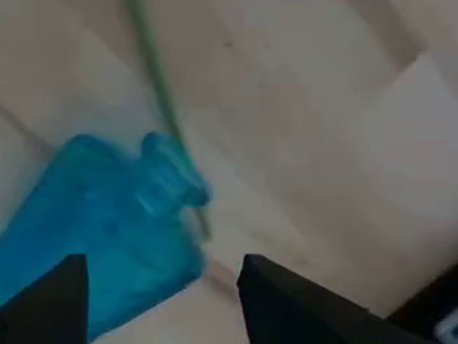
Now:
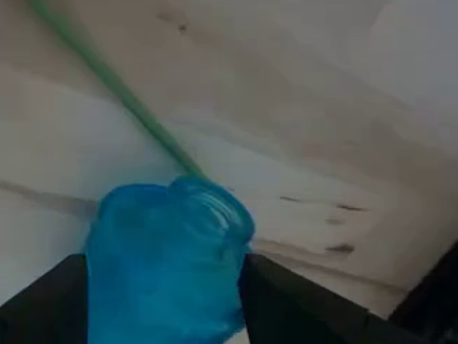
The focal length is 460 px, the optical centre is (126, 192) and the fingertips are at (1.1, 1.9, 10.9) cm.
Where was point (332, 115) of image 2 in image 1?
[309, 164]
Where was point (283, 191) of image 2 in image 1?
[246, 218]
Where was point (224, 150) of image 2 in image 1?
[214, 157]
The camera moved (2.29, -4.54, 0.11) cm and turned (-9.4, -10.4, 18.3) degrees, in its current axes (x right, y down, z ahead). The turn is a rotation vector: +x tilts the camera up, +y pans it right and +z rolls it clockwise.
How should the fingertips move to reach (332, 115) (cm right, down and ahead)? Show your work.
Match in image 1: (309, 164)
Lens distortion: small
With the camera's turn undone = (309, 164) rotated by (9.4, 10.4, -18.3) degrees = (388, 3)
Parallax in y = 3 - 115 = -112 px
Pixels from centre = 3 - 192 = -189 px
Depth = (focal length · move down - pixels from centre · move ahead) / parallax = (460 · (-4.54) - (-189) · 0.11) / (-112) = (-2088.4 - (-20.79)) / (-112) = -2067.61 / (-112) = 18.5 cm
Right of the camera = (x - centre x) · depth / focal length = (332 - 126) · 18.5 / 460 = 8.3 cm
Down from the camera = (y - centre y) · depth / focal length = (115 - 192) · 18.5 / 460 = -3.1 cm
Offset = (right, down, depth) - fingertips = (8.3, -3.1, 18.5) - (1.1, 1.9, 10.9) = (7.2, -5.0, 7.6) cm
Between the fingers? no
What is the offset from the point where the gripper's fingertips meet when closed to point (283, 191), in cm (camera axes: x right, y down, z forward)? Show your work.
Match in image 1: (246, 218)
Lens distortion: small
With the camera's turn undone = (246, 218) rotated by (9.4, 10.4, -18.3) degrees = (331, 86)
Parallax in y = 86 - 191 = -105 px
Pixels from centre = 86 - 192 = -106 px
Depth = (focal length · move down - pixels from centre · move ahead) / parallax = (460 · (-4.54) - (-106) · 0.11) / (-105) = (-2088.4 - (-11.66)) / (-105) = -2076.74 / (-105) = 19.8 cm
Right of the camera = (x - centre x) · depth / focal length = (283 - 126) · 19.8 / 460 = 6.8 cm
Down from the camera = (y - centre y) · depth / focal length = (191 - 192) · 19.8 / 460 = 0.0 cm
Offset = (right, down, depth) - fingertips = (6.8, 0.0, 19.8) - (1.1, 1.9, 10.9) = (5.7, -1.9, 8.9) cm
Between the fingers? no
